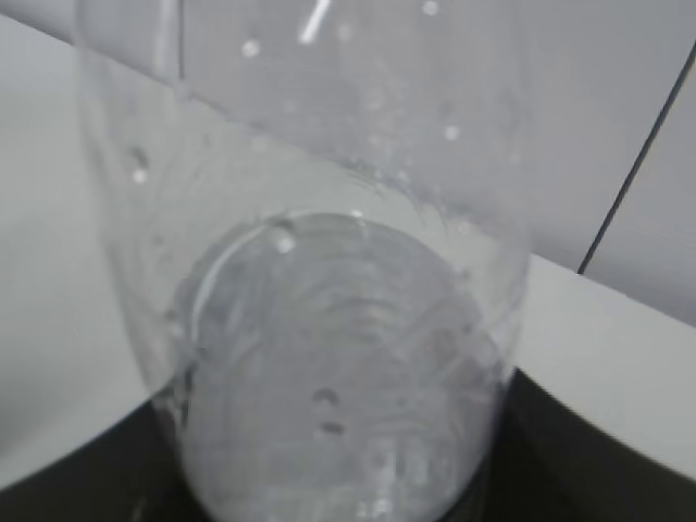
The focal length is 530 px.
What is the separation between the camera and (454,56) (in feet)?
1.160

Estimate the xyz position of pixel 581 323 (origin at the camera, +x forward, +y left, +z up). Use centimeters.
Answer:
(34.1, -14.6, -5.2)

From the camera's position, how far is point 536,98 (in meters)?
0.365

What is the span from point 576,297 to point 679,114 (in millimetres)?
129

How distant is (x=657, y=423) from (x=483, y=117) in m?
0.212

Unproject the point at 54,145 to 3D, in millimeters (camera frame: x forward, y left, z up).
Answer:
(426, 234, 76)

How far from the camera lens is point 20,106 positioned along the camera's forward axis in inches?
18.65

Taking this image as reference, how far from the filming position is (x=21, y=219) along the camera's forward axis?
1.122ft

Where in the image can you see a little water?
(338, 371)

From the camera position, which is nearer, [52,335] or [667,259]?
[52,335]

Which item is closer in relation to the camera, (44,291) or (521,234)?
(44,291)

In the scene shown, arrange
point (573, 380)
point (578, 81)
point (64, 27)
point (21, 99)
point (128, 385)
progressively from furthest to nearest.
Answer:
point (64, 27) > point (21, 99) > point (578, 81) > point (573, 380) > point (128, 385)

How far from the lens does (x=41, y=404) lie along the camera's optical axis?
0.774ft

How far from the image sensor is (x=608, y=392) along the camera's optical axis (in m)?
0.296

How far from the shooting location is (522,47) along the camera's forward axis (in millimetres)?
354

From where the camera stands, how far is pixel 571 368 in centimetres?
30.7

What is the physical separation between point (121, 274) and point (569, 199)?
302mm

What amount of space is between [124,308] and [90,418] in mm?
70
